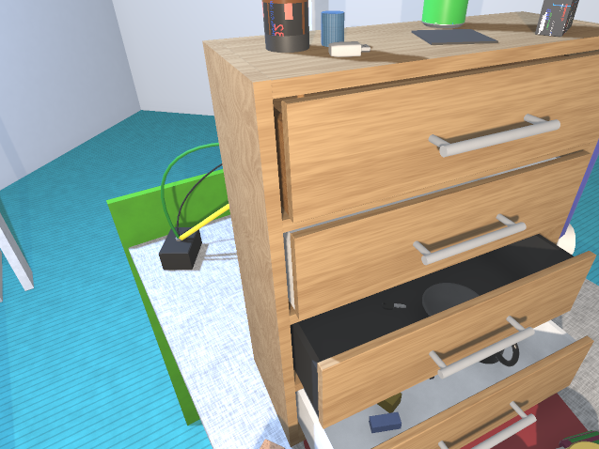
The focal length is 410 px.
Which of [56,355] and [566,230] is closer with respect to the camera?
[566,230]

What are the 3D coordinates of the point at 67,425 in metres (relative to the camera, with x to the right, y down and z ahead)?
(-0.841, 0.733, 1.551)

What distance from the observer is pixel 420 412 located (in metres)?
0.639

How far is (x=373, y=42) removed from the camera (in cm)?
43.2

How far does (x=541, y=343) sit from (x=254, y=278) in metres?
0.516

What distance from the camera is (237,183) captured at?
0.477 m

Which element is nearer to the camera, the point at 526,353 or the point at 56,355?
the point at 526,353

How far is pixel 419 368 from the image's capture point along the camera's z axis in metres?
0.516

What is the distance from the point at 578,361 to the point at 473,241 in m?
0.339

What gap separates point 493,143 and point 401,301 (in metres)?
0.338

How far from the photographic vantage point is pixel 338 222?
42.1 cm

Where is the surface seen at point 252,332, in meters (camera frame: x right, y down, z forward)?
(-0.077, 0.180, 0.688)

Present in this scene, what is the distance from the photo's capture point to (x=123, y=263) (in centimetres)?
231.2

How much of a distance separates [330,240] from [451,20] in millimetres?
311

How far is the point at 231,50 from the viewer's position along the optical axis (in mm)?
414

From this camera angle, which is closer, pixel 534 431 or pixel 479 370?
pixel 534 431

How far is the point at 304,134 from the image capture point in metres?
0.345
